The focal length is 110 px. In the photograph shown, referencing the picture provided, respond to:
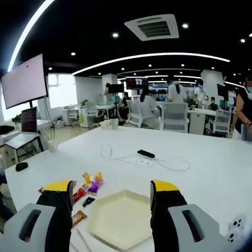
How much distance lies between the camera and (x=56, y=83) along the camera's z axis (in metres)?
4.137

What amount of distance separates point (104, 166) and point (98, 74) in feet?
20.998

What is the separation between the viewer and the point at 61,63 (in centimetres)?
343.5

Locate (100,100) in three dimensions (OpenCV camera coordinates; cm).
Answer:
(-154.4, -152.1, 647.6)

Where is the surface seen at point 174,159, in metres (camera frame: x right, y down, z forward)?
(0.281, 0.187, 0.570)

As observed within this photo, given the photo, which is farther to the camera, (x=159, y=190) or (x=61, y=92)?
(x=61, y=92)

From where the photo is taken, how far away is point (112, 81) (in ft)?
19.097

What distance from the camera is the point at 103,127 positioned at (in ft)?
3.815

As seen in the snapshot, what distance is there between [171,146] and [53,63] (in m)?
4.697

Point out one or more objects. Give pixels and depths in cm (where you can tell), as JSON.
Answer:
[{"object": "tray", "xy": [122, 218], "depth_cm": 25.4}, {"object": "desk", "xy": [215, 174]}]

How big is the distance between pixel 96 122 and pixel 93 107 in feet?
2.066

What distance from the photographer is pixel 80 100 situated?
5.325 m

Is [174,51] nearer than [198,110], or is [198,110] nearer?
[198,110]

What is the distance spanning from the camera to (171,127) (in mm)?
1811

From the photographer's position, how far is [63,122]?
4.354m

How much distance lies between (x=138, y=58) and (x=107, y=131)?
4.603 m

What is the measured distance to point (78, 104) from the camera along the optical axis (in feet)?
16.225

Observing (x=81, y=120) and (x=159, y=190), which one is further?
(x=81, y=120)
